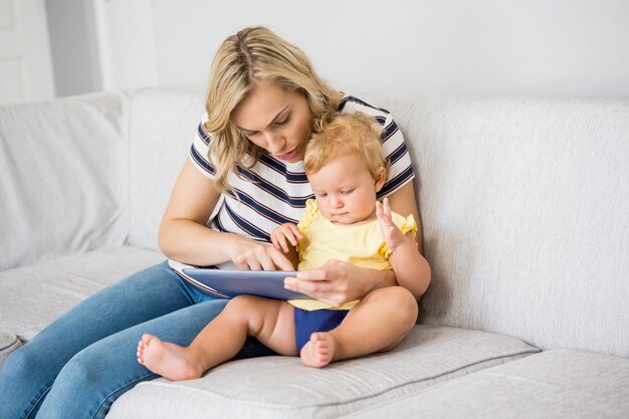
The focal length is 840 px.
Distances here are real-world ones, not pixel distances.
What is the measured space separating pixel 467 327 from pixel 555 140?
450 mm

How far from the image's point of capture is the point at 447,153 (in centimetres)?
192

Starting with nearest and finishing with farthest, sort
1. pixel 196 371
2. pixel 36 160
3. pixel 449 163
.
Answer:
pixel 196 371 < pixel 449 163 < pixel 36 160

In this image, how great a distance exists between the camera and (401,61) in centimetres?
244

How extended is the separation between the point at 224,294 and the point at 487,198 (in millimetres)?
618

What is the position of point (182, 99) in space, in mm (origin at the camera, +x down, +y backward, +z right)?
(-351, -2701, -423)

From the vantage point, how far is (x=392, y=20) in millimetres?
2420

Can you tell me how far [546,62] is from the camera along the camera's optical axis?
81.1 inches

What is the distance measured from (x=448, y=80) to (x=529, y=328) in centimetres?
82

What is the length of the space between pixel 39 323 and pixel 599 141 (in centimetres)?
139

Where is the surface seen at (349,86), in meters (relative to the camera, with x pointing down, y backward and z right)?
(-0.38, -2.62, 0.11)

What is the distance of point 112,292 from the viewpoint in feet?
6.32

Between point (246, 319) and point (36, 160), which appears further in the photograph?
point (36, 160)

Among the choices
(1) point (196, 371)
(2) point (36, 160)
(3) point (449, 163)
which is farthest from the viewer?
(2) point (36, 160)

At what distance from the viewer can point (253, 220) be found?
196cm

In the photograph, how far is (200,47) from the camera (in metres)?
3.19

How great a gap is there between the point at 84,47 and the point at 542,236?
152 inches

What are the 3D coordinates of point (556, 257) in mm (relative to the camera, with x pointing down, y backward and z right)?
(98, -1709, 490)

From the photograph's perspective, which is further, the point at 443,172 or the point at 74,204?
the point at 74,204

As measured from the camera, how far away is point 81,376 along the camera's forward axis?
5.25ft

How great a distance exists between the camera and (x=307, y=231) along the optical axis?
182cm

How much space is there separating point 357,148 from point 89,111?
4.71 ft

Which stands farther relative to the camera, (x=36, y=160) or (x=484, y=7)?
(x=36, y=160)
